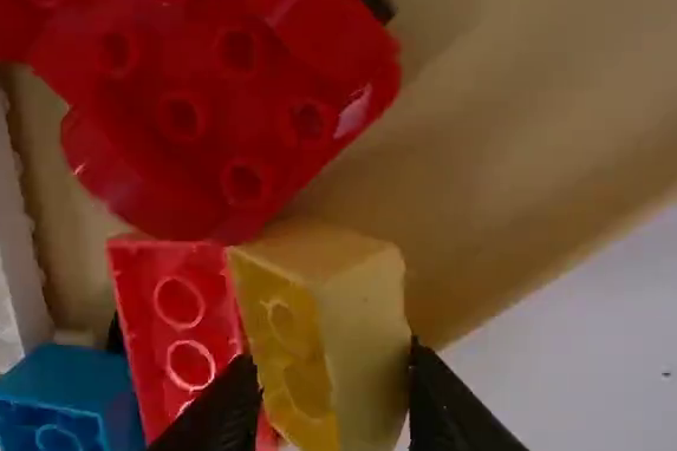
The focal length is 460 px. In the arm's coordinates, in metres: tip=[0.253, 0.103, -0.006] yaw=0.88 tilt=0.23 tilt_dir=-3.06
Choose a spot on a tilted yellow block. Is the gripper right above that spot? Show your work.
Tilted yellow block: at (369, 345)
Going straight down, the gripper lands at: (333, 374)
Gap right in the picture ≈ 0.008 m
Gap up in the picture ≈ 0.013 m
Picture right, in the arm's axes = (cos(yaw), sin(yaw)) = (cos(0.88), sin(0.88)) = (0.637, 0.771)
Picture up, in the arm's axes = (-sin(yaw), cos(yaw)) = (-0.771, 0.637)
Move = gap right × picture right + gap up × picture up = 0.008 × (0.637, 0.771) + 0.013 × (-0.771, 0.637) = (-0.005, 0.014) m
Target = tip + move = (0.253, 0.103) + (-0.005, 0.014) = (0.248, 0.117) m
Distance to move = √((-0.005)² + 0.014²) = 0.015 m
Lined up (within 0.02 m)? 0.015 < 0.02, so yes
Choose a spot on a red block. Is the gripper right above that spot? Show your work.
Red block: at (178, 332)
Going straight down, the gripper lands at: (333, 374)
Gap right in the picture ≈ -0.035 m
Gap up in the picture ≈ 0.006 m
Picture right, in the arm's axes = (cos(yaw), sin(yaw)) = (cos(0.88), sin(0.88)) = (0.637, 0.771)
Picture up, in the arm's axes = (-sin(yaw), cos(yaw)) = (-0.771, 0.637)
Move = gap right × picture right + gap up × picture up = -0.035 × (0.637, 0.771) + 0.006 × (-0.771, 0.637) = (-0.027, -0.023) m
Target = tip + move = (0.253, 0.103) + (-0.027, -0.023) = (0.226, 0.080) m
Distance to move = √((-0.027)² + (-0.023)²) = 0.035 m
Lined up (within 0.02 m)? 0.035 ≥ 0.02, so no
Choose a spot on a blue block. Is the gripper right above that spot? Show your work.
Blue block: at (62, 405)
Going straight down, the gripper lands at: (333, 374)
Gap right in the picture ≈ -0.062 m
Gap up in the picture ≈ -0.012 m
Picture right, in the arm's axes = (cos(yaw), sin(yaw)) = (cos(0.88), sin(0.88)) = (0.637, 0.771)
Picture up, in the arm's axes = (-sin(yaw), cos(yaw)) = (-0.771, 0.637)
Move = gap right × picture right + gap up × picture up = -0.062 × (0.637, 0.771) + (-0.012) × (-0.771, 0.637) = (-0.030, -0.055) m
Target = tip + move = (0.253, 0.103) + (-0.030, -0.055) = (0.223, 0.048) m
Distance to move = √((-0.030)² + (-0.055)²) = 0.063 m
Lined up (within 0.02 m)? 0.063 ≥ 0.02, so no
